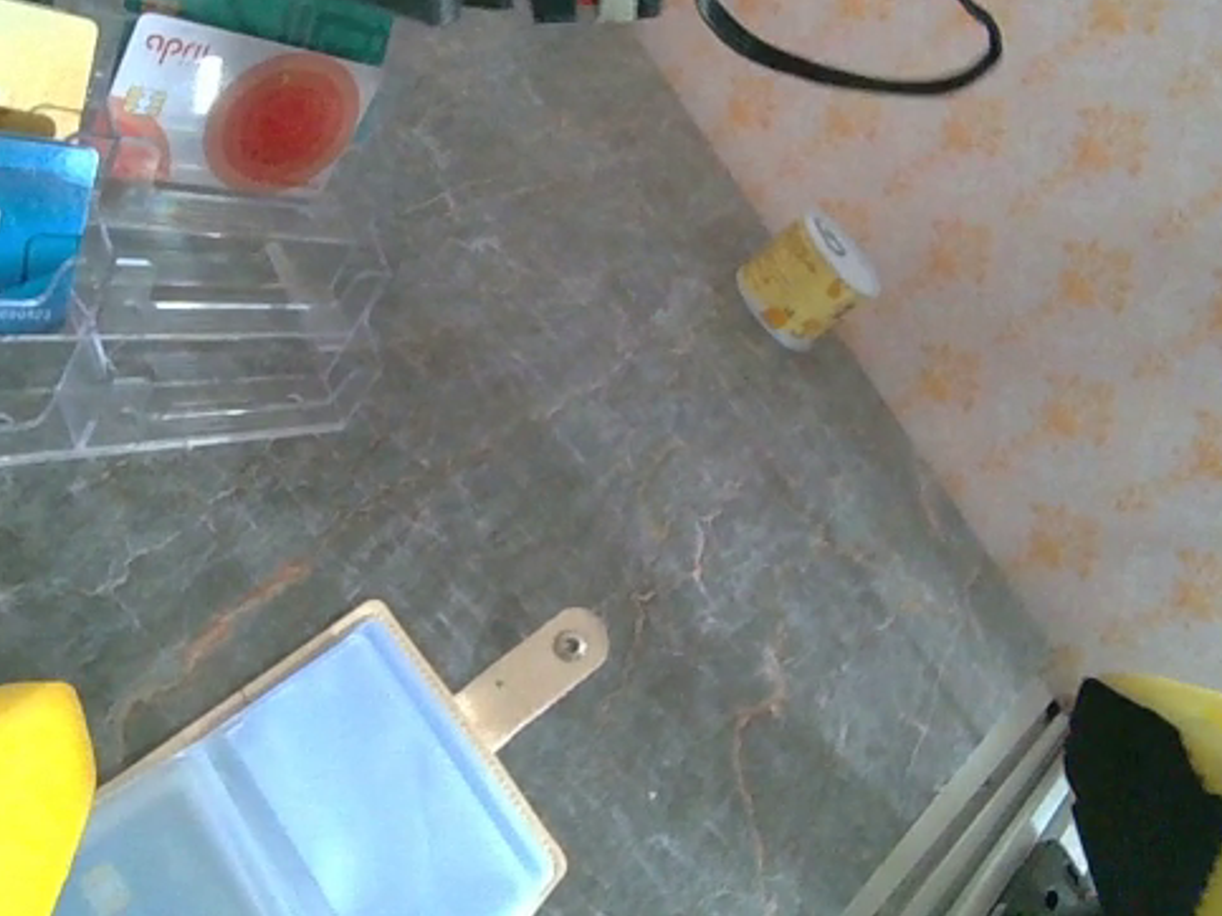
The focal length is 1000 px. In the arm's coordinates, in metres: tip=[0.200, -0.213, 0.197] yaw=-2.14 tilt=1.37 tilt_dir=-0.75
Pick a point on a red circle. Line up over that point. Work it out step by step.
Red circle: at (256, 94)
Going straight down, the gripper lands: below the image
Offset right in the image ≈ -0.040 m
Offset up in the image ≈ 0.235 m
Image right, in the arm's axes = (cos(yaw), sin(yaw)) = (cos(-2.14), sin(-2.14)) = (-0.539, -0.842)
Image up, in the arm's axes = (-sin(yaw), cos(yaw)) = (0.842, -0.539)
Move = offset right × image right + offset up × image up = -0.040 × (-0.539, -0.842) + 0.235 × (0.842, -0.539) = (0.219, -0.093) m
Goal = tip + move = (0.200, -0.213) + (0.219, -0.093) = (0.419, -0.306) m
Distance to move = √(0.219² + (-0.093)²) = 0.238 m
Lined up to begin with (within 0.02 m)? 0.238 ≥ 0.02, so no
